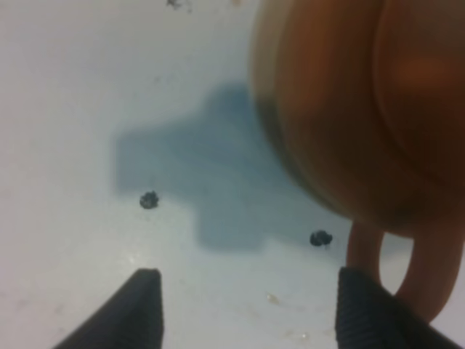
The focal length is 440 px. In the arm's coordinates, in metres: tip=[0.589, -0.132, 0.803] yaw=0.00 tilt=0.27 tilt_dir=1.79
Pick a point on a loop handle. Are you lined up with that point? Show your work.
Loop handle: pixel (363, 254)
Spot straight below the gripper: (243, 240)
Gap right in the picture ≈ 0.043 m
Gap up in the picture ≈ -0.003 m
Picture right, in the arm's axes = (cos(yaw), sin(yaw)) = (cos(0.00), sin(0.00)) = (1.000, 0.000)
Picture up, in the arm's axes = (-sin(yaw), cos(yaw)) = (0.000, 1.000)
Move = gap right · picture right + gap up · picture up = 0.043 · (1.000, 0.000) + (-0.003) · (0.000, 1.000) = (0.043, -0.003) m
Target = tip + move = (0.589, -0.132) + (0.043, -0.003) = (0.632, -0.135) m
Distance to move = √(0.043² + (-0.003)²) = 0.043 m
Lined up (within 0.02 m)? 0.043 ≥ 0.02, so no
